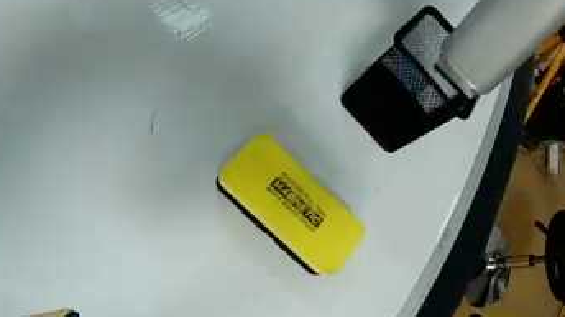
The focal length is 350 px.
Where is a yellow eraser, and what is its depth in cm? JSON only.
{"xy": [263, 181], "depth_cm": 24.3}
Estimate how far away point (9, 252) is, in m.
0.199
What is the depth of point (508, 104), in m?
0.392
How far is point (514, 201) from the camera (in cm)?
141.5
